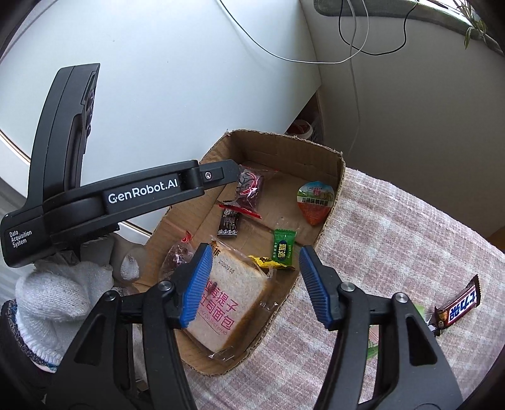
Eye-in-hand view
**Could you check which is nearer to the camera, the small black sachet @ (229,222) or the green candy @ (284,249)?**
green candy

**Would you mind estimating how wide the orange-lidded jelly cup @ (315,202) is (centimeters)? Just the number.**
4.1

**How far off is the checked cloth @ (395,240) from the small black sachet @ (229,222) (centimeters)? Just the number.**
20.4

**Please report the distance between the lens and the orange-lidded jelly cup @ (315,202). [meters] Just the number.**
0.205

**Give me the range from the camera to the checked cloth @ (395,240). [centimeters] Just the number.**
17.2

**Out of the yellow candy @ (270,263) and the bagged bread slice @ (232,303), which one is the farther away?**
yellow candy

